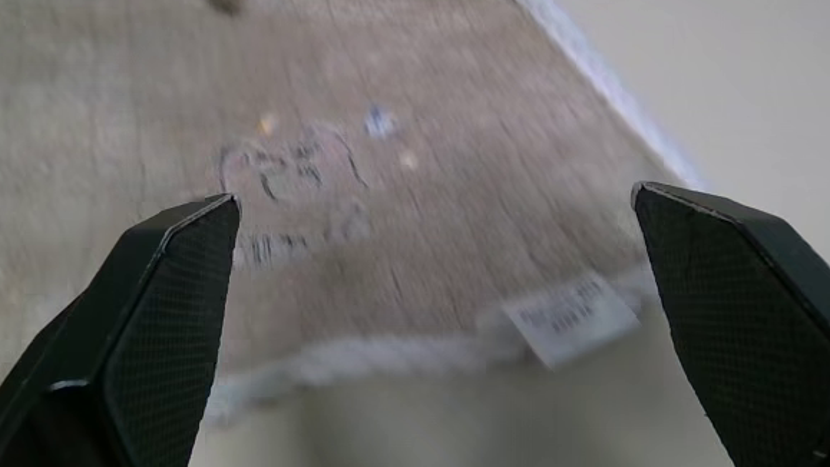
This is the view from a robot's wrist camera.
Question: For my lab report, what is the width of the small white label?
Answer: Probably around 0.7 inches.

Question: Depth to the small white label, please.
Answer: Somewhere near 5.4 inches.

